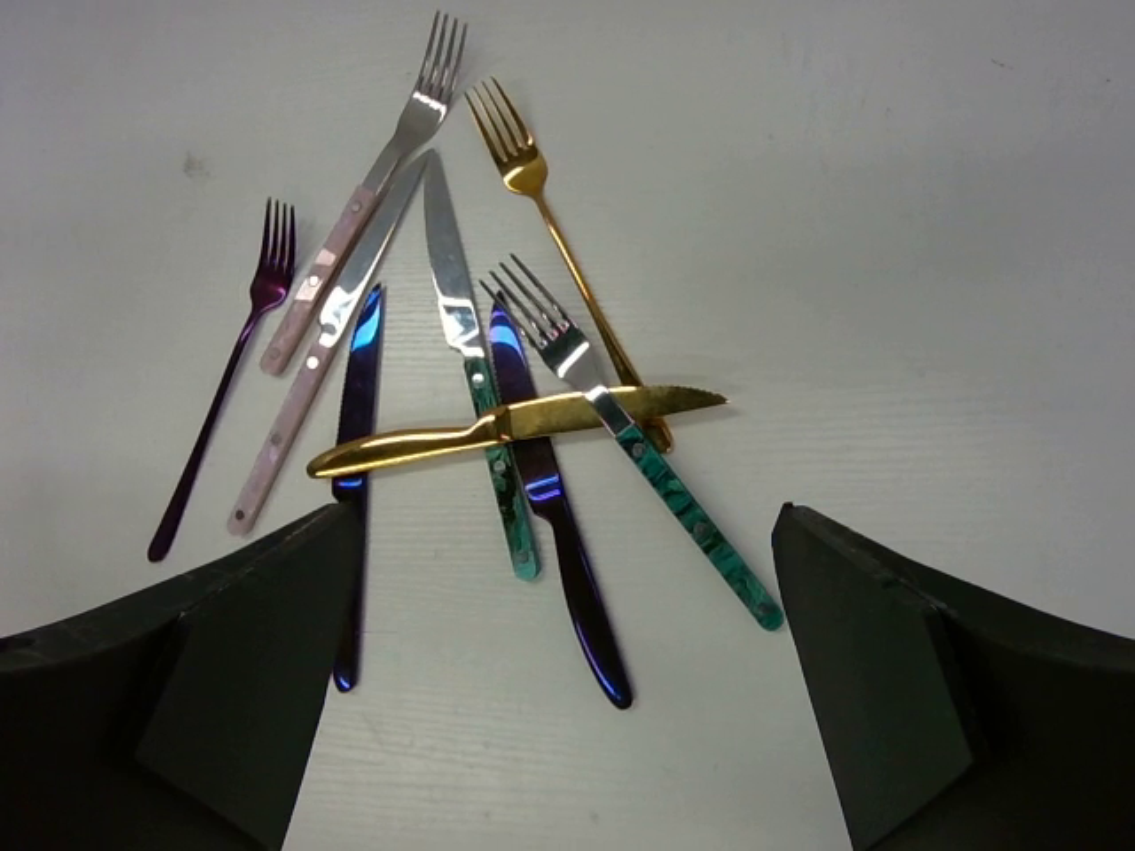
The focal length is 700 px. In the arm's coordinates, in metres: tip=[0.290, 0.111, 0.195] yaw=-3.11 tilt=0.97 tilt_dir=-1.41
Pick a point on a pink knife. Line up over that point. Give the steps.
Pink knife: pixel (311, 382)
Going straight down, the gripper lands at: (643, 507)
Gap right in the image ≈ -0.177 m
Gap up in the image ≈ 0.068 m
Image right, in the arm's axes = (cos(yaw), sin(yaw)) = (cos(-3.11), sin(-3.11)) = (-1.000, -0.032)
Image up, in the arm's axes = (-sin(yaw), cos(yaw)) = (0.032, -1.000)
Move = gap right · image right + gap up · image up = -0.177 · (-1.000, -0.032) + 0.068 · (0.032, -1.000) = (0.179, -0.062) m
Target = tip + move = (0.290, 0.111) + (0.179, -0.062) = (0.469, 0.049) m
Length of the move = √(0.179² + (-0.062)²) = 0.189 m
Lined up before the move (within 0.02 m)? 0.189 ≥ 0.02, so no
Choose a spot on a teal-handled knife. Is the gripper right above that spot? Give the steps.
Teal-handled knife: pixel (477, 399)
Going straight down, the gripper lands at: (643, 507)
Gap right in the image ≈ -0.083 m
Gap up in the image ≈ 0.055 m
Image right, in the arm's axes = (cos(yaw), sin(yaw)) = (cos(-3.11), sin(-3.11)) = (-1.000, -0.032)
Image up, in the arm's axes = (-sin(yaw), cos(yaw)) = (0.032, -1.000)
Move = gap right · image right + gap up · image up = -0.083 · (-1.000, -0.032) + 0.055 · (0.032, -1.000) = (0.085, -0.052) m
Target = tip + move = (0.290, 0.111) + (0.085, -0.052) = (0.375, 0.059) m
Length of the move = √(0.085² + (-0.052)²) = 0.100 m
Lined up (within 0.02 m)? 0.100 ≥ 0.02, so no
